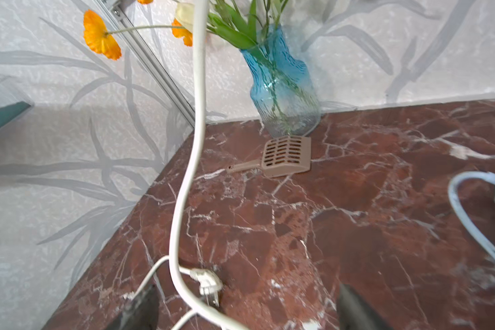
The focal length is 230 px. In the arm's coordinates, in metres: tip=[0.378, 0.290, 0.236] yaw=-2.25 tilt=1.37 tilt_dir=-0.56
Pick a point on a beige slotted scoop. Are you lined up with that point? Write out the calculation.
Beige slotted scoop: pixel (285, 158)
Where the gripper would land if lowered straight down: below the picture
Gap right in the picture ≈ -0.024 m
Gap up in the picture ≈ 0.298 m
Picture right, in the arm's axes = (cos(yaw), sin(yaw)) = (cos(-2.25), sin(-2.25)) = (-0.628, -0.778)
Picture up, in the arm's axes = (-sin(yaw), cos(yaw)) = (0.778, -0.628)
Move = gap right × picture right + gap up × picture up = -0.024 × (-0.628, -0.778) + 0.298 × (0.778, -0.628) = (0.247, -0.168) m
Goal = tip + move = (0.378, 0.290) + (0.247, -0.168) = (0.625, 0.122) m
Distance to move = √(0.247² + (-0.168)²) = 0.299 m
Lined up (within 0.02 m)? 0.299 ≥ 0.02, so no
